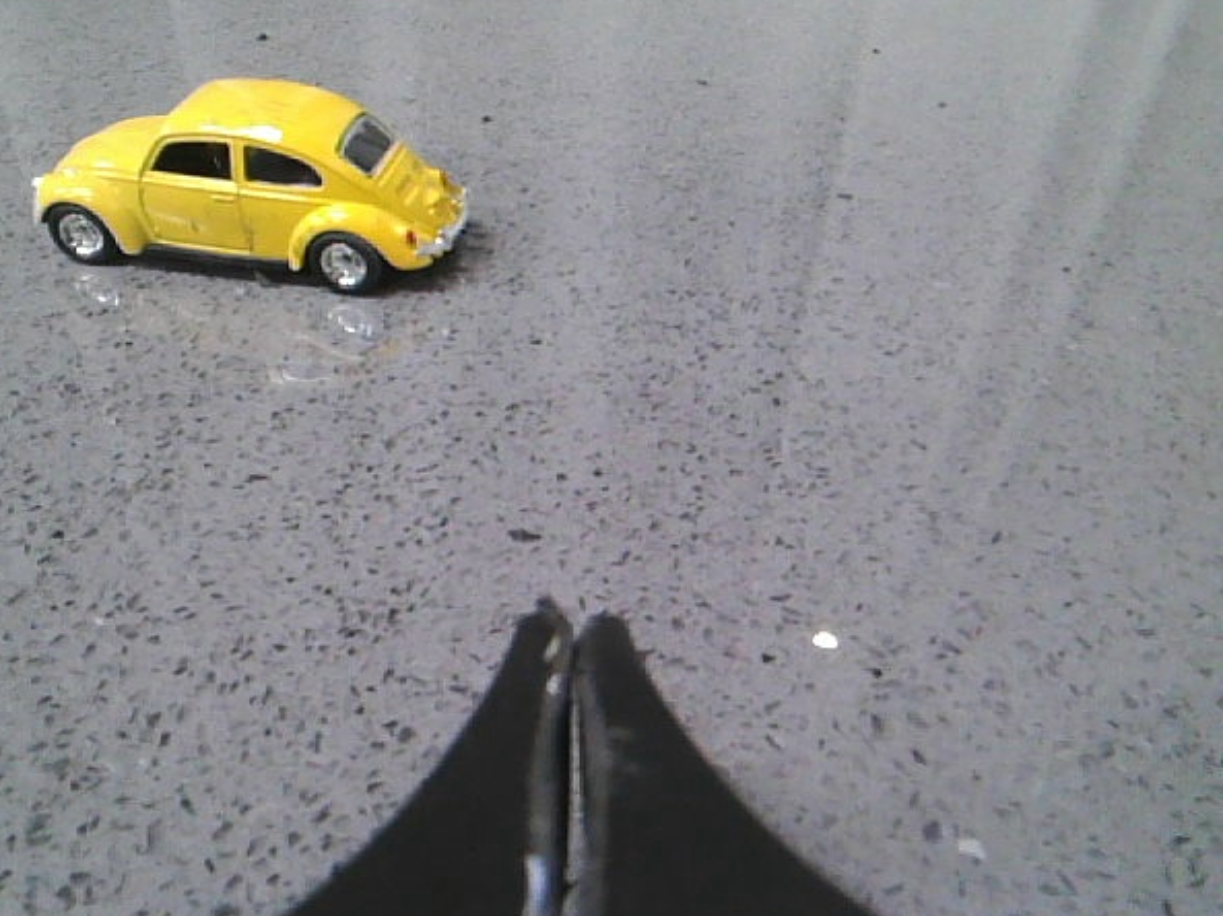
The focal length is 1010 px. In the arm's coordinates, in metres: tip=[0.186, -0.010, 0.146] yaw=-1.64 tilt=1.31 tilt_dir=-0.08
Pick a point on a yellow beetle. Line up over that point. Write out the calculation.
Yellow beetle: pixel (281, 172)
Going straight down, the gripper lands at: (574, 873)
Error right in the picture ~ -0.068 m
Error up in the picture ~ 0.159 m
Picture right, in the arm's axes = (cos(yaw), sin(yaw)) = (cos(-1.64), sin(-1.64)) = (-0.069, -0.998)
Picture up, in the arm's axes = (-sin(yaw), cos(yaw)) = (0.998, -0.069)
Move = error right * picture right + error up * picture up = -0.068 * (-0.069, -0.998) + 0.159 * (0.998, -0.069) = (0.163, 0.057) m
New position = tip + move = (0.186, -0.010) + (0.163, 0.057) = (0.349, 0.047) m
Distance to move = sqrt(0.163**2 + 0.057**2) = 0.173 m
Lined up to begin with (within 0.02 m)? 0.173 >= 0.02, so no
